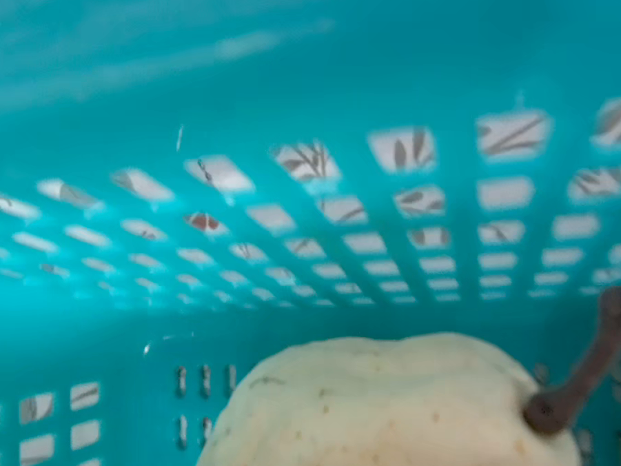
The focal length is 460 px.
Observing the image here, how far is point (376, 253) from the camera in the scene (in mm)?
82

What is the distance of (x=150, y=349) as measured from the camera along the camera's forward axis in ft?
0.496

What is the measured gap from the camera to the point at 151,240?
79 millimetres

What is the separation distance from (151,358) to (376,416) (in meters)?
0.102

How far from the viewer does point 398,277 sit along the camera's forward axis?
95mm

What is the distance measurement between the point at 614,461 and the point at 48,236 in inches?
5.18

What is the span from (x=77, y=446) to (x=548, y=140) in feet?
0.478

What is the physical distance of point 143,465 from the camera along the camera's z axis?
15.0 centimetres

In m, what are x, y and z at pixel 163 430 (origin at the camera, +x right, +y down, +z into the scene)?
(-0.047, 0.060, 0.151)

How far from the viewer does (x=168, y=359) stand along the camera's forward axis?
0.151 meters

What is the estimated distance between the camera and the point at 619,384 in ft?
0.352

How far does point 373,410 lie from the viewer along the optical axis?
0.234ft

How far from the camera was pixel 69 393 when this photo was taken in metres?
0.136

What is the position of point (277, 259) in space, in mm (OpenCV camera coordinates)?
(-6, 5, 87)

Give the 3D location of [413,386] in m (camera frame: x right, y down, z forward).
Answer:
(0.017, 0.023, 0.074)

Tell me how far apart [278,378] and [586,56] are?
2.61 inches
